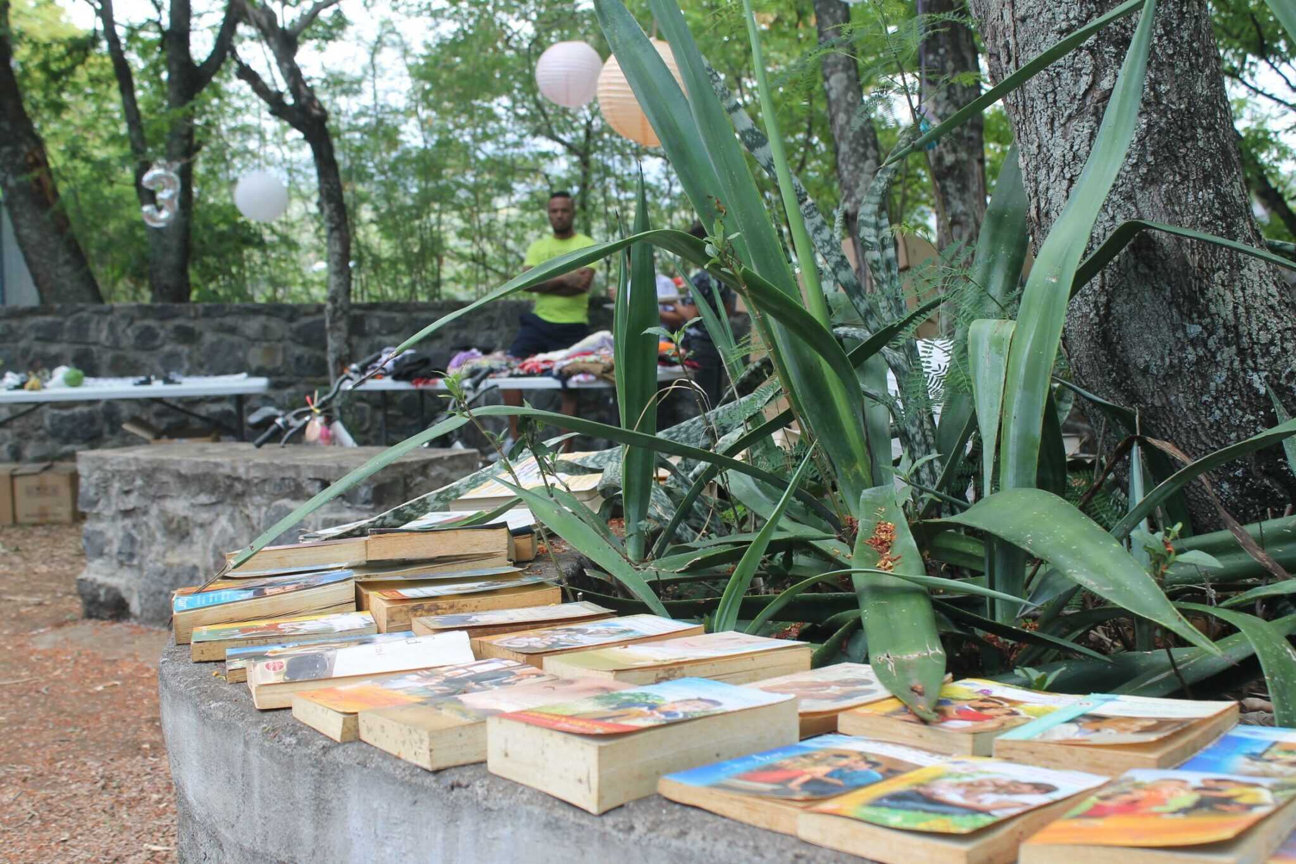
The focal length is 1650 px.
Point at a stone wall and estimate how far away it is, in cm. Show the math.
Location: (217, 509)
Edge pixels: (85, 544), (473, 451)
Size in pixels = sqrt((473 - 85)**2 + (544 - 451)**2) = 399 px
Real size ~ 103.3 cm
Distance from the camera = focal length * real size / size in pixels = 1650 * 103.3 / 399 = 427.2 cm
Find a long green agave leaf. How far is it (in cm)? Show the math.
Location: (636, 380)
Edge pixels: (636, 559), (640, 170)
Size in pixels = sqrt((640 - 636)**2 + (559 - 170)**2) = 389 px
Real size ~ 59.0 cm
Distance from the camera = focal length * real size / size in pixels = 1650 * 59.0 / 389 = 250.3 cm
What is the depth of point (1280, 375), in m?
2.348
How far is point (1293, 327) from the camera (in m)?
2.356
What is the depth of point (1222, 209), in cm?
235.6
